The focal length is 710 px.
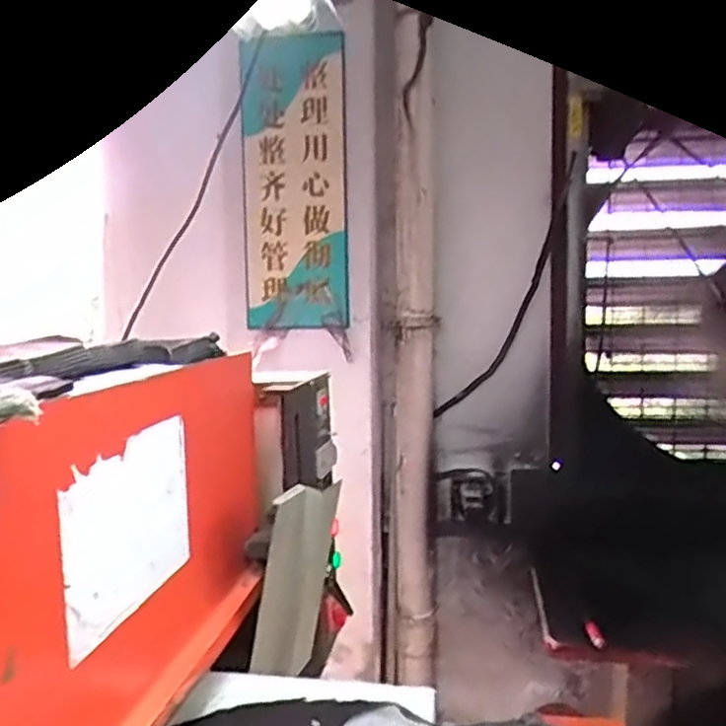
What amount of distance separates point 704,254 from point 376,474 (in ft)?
3.335

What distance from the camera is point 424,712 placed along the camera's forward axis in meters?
0.806

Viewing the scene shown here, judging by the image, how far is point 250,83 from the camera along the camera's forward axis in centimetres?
166.4

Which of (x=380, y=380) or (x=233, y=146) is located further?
(x=380, y=380)

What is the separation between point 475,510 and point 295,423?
1.185 metres

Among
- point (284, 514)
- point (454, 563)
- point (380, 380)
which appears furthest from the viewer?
point (454, 563)

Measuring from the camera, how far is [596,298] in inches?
72.65

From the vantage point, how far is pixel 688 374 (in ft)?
6.419

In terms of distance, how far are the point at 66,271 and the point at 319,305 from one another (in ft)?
3.019

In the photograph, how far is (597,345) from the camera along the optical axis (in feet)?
6.447

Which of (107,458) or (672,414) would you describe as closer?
(107,458)

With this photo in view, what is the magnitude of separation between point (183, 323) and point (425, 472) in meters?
0.805

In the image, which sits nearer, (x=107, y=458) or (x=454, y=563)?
(x=107, y=458)

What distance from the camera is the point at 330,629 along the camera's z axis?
1224mm

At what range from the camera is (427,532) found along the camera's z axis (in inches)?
82.93

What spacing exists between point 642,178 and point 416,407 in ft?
2.764

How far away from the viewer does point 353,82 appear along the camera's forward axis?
63.72 inches

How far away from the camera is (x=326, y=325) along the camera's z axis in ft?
6.048

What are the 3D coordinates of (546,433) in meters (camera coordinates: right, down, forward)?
(0.517, 0.198, 1.992)

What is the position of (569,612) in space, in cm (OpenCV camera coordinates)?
(50.0, 60.2, 171.3)

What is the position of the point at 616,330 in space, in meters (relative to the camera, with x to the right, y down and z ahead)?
(0.706, -0.089, 1.977)

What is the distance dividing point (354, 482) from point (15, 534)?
4.893 ft

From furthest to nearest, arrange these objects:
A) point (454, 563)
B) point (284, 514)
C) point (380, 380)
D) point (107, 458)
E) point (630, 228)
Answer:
point (454, 563), point (380, 380), point (630, 228), point (284, 514), point (107, 458)
